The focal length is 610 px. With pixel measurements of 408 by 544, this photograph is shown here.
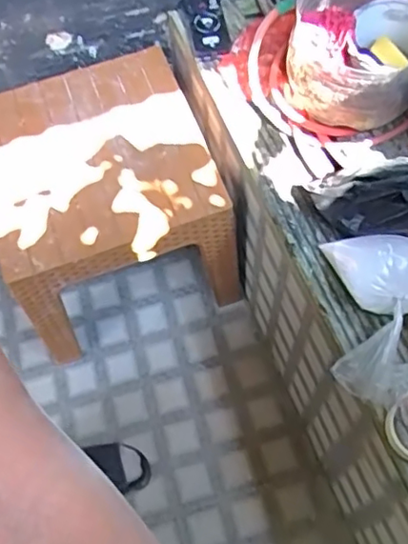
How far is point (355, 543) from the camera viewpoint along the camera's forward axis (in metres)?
1.340

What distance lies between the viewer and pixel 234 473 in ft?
4.754

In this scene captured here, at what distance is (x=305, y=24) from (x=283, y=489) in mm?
1006

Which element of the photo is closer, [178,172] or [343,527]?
[178,172]

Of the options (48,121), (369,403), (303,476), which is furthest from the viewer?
(303,476)

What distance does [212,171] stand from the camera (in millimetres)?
1207

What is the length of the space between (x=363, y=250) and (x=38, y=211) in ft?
2.019

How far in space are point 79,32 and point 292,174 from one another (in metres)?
0.531

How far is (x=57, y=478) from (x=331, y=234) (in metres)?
0.851

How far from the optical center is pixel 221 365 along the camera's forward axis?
1544 millimetres

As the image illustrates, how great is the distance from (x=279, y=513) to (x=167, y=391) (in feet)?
1.236

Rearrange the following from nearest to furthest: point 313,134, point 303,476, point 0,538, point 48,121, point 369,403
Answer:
point 0,538 → point 369,403 → point 313,134 → point 48,121 → point 303,476

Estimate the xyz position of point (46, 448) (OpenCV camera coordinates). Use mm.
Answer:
(-66, 73, 258)

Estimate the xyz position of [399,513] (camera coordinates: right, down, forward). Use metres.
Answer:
(0.305, 0.374, 0.976)

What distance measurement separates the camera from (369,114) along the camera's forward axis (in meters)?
1.047

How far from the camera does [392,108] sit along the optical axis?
102.8 centimetres

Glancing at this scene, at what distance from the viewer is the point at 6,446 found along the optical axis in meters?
0.248

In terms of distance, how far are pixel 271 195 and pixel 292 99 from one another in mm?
184

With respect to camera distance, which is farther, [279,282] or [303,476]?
[303,476]

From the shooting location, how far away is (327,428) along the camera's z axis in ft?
4.097

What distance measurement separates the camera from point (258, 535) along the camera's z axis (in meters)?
1.392

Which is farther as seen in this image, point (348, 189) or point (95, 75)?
point (95, 75)

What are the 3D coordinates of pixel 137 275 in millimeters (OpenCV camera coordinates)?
(-175, 9, 1617)
